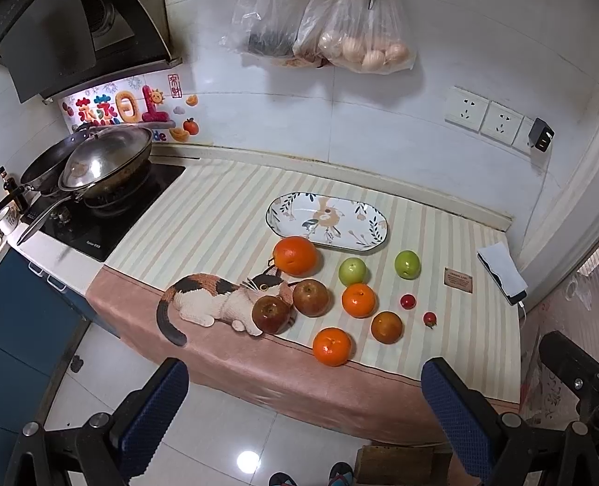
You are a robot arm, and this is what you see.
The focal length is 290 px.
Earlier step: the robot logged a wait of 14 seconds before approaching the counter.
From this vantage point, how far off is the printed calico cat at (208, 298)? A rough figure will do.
533 millimetres
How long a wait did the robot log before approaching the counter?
14 seconds
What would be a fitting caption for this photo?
A robot gripper looks over a kitchen counter set with assorted fruit and a patterned dish.
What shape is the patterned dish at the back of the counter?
A rounded rectangle
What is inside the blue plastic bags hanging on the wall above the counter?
The bags hanging on the wall are clear or whitish, not blue, and one holds round, pale brown items.
